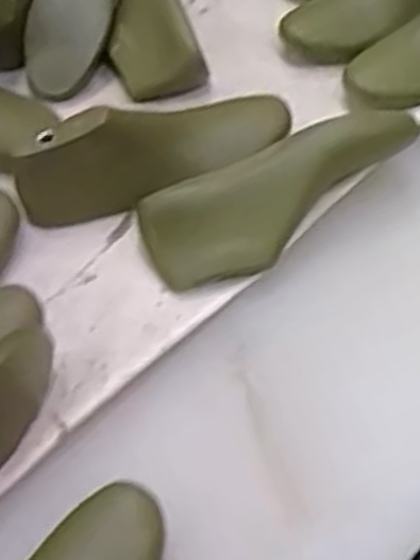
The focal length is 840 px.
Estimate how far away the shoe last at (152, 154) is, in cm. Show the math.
Endpoints: (24, 208), (279, 98)
True size: about 24.3 cm
Apparent size = sqrt((279 - 24)^2 + (208 - 98)^2) = 278 px
Depth = focal length * true size / apparent size = 840 * 24.3 / 278 = 73.4 cm
